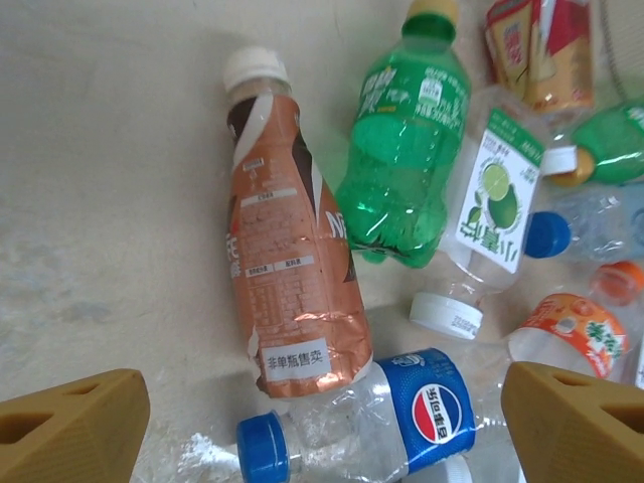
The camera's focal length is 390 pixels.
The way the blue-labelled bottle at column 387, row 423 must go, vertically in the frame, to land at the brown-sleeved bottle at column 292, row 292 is up.
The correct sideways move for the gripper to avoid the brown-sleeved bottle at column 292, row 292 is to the right.
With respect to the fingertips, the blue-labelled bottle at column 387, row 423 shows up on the right side of the frame.
